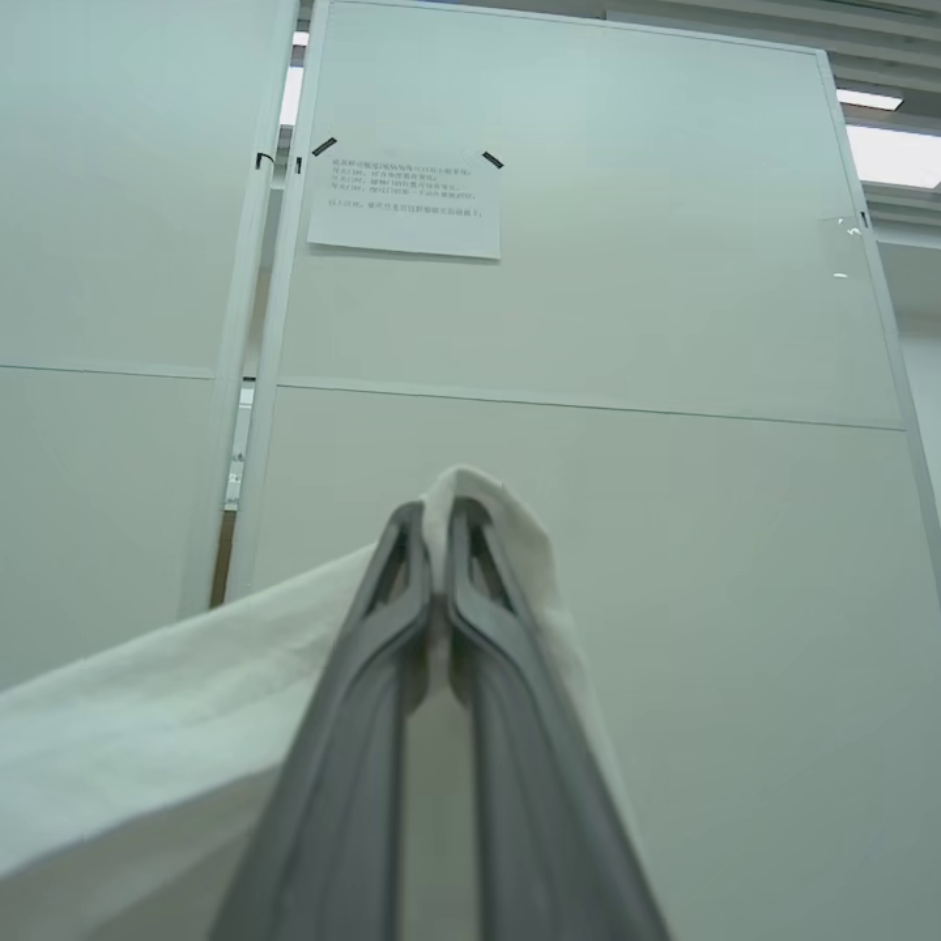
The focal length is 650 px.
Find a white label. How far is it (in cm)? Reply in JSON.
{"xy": [403, 200], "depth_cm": 102.5}
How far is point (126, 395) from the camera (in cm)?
87.7
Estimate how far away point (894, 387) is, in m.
0.980
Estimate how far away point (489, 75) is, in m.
1.128
